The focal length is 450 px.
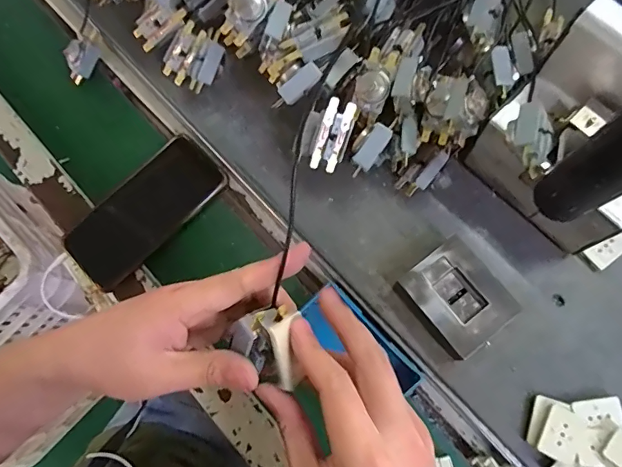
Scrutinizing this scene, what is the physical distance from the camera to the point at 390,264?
405 millimetres

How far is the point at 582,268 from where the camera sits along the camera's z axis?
1.296 feet

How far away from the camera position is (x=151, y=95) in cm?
48.6

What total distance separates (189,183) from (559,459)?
0.39 meters

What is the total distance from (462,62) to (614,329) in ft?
0.85

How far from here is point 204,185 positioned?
0.45 m

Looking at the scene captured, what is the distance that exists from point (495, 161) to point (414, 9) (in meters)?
0.15

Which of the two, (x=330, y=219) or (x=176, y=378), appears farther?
(x=330, y=219)

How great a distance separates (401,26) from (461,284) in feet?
0.75

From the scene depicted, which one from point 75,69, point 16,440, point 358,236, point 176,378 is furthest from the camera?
point 75,69

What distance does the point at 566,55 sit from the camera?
1.083 feet

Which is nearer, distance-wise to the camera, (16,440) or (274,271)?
(274,271)

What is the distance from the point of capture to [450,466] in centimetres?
38.0

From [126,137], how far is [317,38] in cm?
23.3

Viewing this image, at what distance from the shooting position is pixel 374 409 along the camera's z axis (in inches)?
8.98

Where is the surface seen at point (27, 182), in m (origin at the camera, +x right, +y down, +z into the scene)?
(-0.294, -0.053, 0.472)

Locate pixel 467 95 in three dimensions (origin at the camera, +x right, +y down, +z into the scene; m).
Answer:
(0.119, -0.105, 0.347)

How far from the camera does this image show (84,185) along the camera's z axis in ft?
1.54

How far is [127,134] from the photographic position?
47.6cm

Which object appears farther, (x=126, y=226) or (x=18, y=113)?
(x=18, y=113)

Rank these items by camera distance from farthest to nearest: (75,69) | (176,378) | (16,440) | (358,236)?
(75,69), (358,236), (16,440), (176,378)

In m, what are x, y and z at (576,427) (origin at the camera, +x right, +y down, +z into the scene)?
(0.202, 0.148, 0.345)

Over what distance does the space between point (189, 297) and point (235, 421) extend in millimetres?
197
